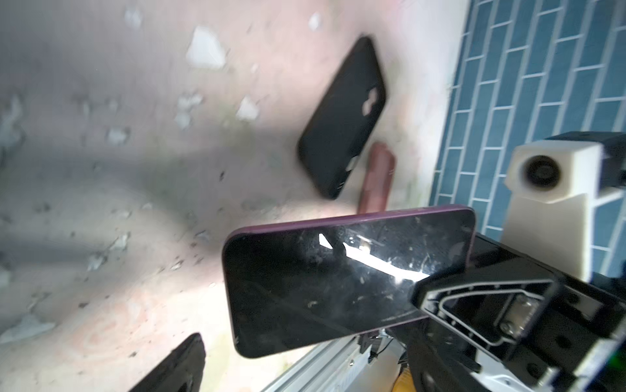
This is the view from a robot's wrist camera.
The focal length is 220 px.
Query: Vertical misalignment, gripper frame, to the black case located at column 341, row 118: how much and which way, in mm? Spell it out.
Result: up sixty-nine millimetres
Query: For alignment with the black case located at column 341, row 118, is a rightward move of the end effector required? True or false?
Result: true
